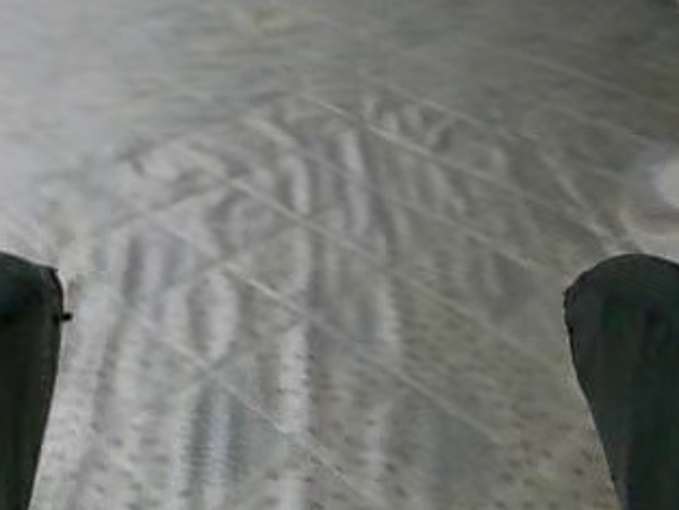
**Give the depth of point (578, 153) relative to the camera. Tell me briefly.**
0.909 m.

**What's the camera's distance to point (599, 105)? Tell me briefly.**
Maybe 0.997 m.

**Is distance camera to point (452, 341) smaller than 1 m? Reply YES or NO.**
YES

